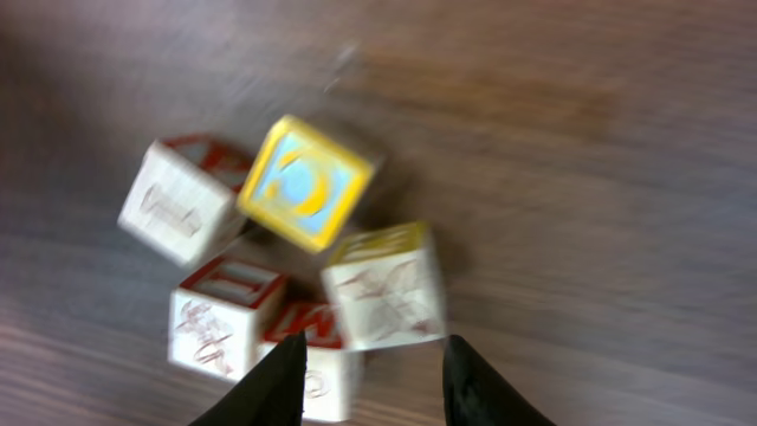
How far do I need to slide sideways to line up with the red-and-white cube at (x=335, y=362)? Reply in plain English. The lateral shift required before the jaws line up with the red-and-white cube at (x=335, y=362) is 1.3 cm to the left.
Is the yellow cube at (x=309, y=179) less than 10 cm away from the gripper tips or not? yep
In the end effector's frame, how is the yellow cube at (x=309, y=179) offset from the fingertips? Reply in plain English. In the end effector's frame, the offset from the fingertips to the yellow cube at (x=309, y=179) is 1.8 cm to the left, 3.5 cm up and 2.8 cm forward.
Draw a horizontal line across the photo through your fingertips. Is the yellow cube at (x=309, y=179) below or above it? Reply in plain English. The yellow cube at (x=309, y=179) appears above the fingertips in the photo.
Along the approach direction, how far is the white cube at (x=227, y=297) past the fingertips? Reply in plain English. Ignoring sideways offset, the white cube at (x=227, y=297) is ahead of the fingertips along the gripper's axis by 3.1 cm.
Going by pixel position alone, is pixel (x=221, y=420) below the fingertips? Yep.
